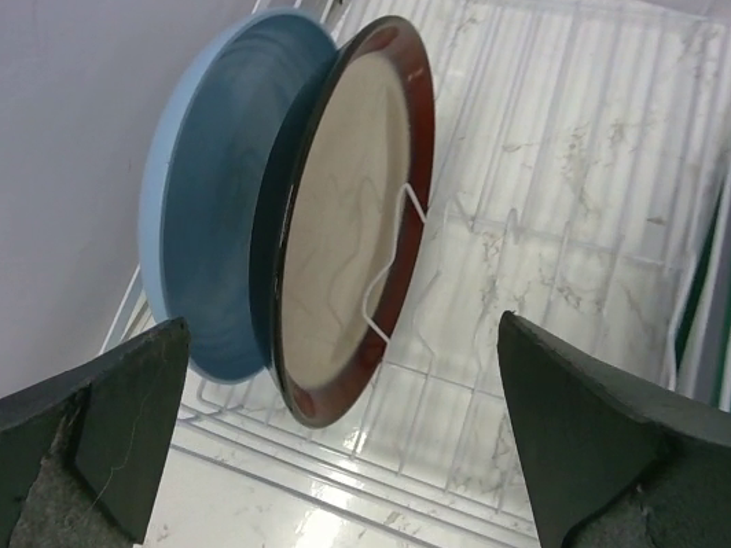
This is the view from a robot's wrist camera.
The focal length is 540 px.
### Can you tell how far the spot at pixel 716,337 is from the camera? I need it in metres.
0.294 m

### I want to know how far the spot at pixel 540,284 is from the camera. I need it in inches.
14.6 in

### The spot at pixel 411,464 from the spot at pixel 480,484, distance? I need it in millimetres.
44 mm

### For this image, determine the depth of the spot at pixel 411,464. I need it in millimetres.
348 mm

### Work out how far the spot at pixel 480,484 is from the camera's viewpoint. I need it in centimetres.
34.0 cm

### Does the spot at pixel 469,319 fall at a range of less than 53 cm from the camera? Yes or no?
yes

